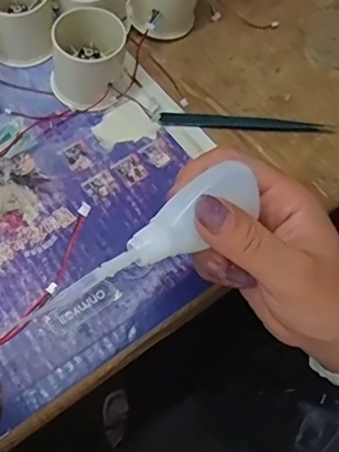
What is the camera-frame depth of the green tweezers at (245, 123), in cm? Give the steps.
Opposite edges: (158, 117), (333, 129)
Real size across the view ~ 12.9 cm
Size in pixels = sqrt((333 - 158)**2 + (129 - 117)**2) = 175 px
Focal length ~ 530 px
Depth = focal length * real size / size in pixels = 530 * 12.9 / 175 = 39.1 cm
